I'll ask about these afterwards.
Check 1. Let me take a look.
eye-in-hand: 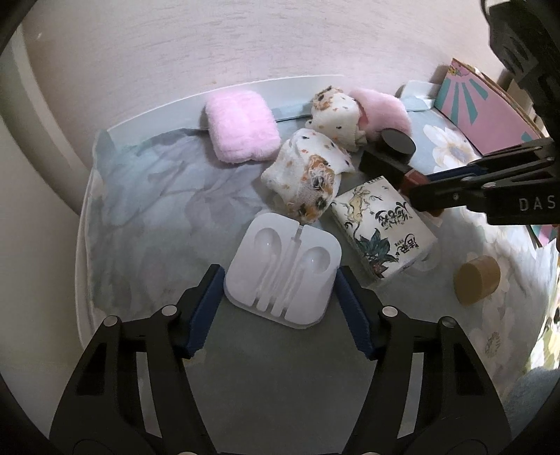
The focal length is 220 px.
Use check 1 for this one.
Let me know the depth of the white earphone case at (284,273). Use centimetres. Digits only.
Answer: 11.8
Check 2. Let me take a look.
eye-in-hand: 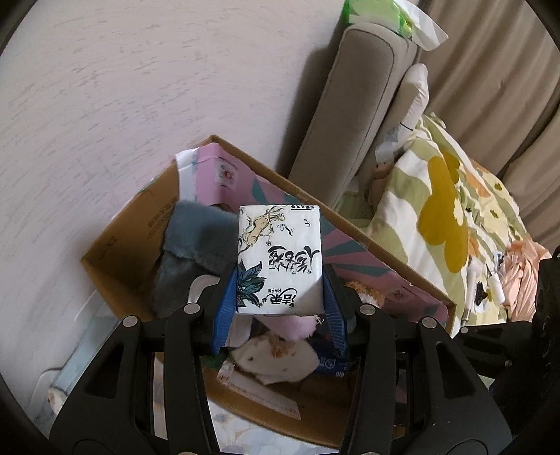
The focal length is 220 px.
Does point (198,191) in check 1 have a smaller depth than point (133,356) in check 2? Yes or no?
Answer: no
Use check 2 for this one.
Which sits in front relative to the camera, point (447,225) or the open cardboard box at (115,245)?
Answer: open cardboard box at (115,245)
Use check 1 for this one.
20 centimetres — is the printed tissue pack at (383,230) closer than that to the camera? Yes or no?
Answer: yes
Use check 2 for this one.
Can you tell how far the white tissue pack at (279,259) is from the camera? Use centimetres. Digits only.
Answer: 10.9
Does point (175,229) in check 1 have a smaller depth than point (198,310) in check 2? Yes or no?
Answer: no
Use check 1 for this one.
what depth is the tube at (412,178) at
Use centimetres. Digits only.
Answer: 14.1
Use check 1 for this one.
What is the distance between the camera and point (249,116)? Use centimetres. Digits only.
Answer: 16.5
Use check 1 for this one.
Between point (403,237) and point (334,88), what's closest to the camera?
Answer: point (403,237)
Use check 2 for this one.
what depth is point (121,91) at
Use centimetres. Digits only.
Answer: 10.1
